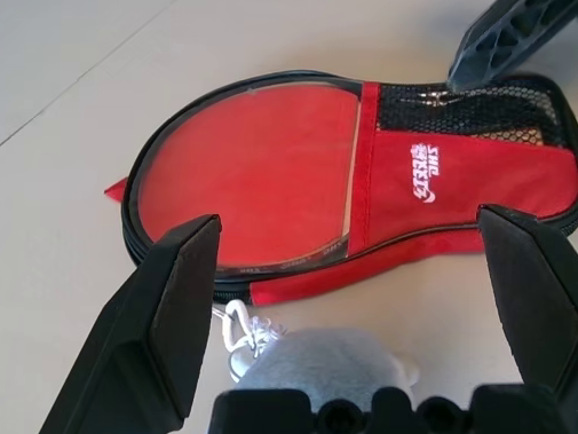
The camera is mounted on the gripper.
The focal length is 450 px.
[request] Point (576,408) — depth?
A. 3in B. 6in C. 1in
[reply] A. 3in
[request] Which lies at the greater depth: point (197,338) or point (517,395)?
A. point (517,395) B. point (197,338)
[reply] B. point (197,338)
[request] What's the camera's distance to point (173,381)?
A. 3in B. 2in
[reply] A. 3in
